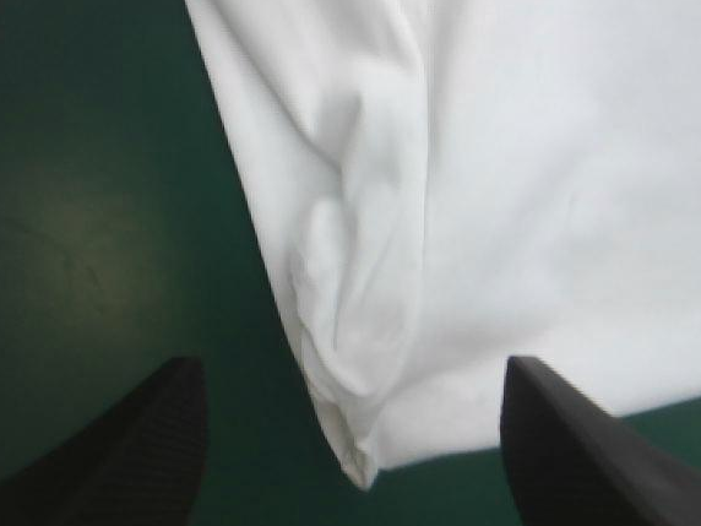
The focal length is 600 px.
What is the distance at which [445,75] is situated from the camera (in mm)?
196

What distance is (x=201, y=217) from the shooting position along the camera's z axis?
0.683ft

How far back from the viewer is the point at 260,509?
0.783 feet

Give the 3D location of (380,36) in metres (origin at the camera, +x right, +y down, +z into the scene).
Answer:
(0.009, -0.071, 0.188)

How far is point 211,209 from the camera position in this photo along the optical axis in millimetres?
207

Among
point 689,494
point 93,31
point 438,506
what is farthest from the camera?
point 438,506

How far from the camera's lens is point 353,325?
0.216 meters

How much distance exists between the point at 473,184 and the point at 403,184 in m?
0.023

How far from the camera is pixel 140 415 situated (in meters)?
0.093

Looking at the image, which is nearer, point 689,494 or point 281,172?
point 689,494

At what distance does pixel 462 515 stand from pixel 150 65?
20.1 cm

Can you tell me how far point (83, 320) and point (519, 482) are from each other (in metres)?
0.163

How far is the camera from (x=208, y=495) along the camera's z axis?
0.774 feet

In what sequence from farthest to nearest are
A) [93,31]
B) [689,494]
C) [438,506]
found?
[438,506] > [93,31] > [689,494]

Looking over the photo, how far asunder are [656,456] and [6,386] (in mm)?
216

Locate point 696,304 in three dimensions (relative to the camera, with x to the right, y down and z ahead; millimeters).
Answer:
(126, 15, 223)

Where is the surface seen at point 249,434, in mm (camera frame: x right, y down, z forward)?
(-38, 64, 231)

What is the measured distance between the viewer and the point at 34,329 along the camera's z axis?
21.6cm

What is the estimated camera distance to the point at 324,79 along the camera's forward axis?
192 mm

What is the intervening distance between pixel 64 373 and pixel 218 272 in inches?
2.63

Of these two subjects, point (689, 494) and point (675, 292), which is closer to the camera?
point (689, 494)

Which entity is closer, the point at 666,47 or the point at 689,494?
the point at 689,494

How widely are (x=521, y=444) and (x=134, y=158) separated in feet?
0.502
